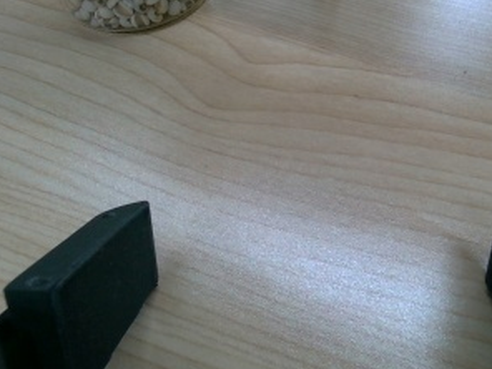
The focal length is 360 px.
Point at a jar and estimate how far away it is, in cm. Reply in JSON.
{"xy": [112, 14], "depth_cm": 13.6}
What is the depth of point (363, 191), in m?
0.11
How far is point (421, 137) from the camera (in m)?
0.12
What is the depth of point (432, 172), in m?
0.12
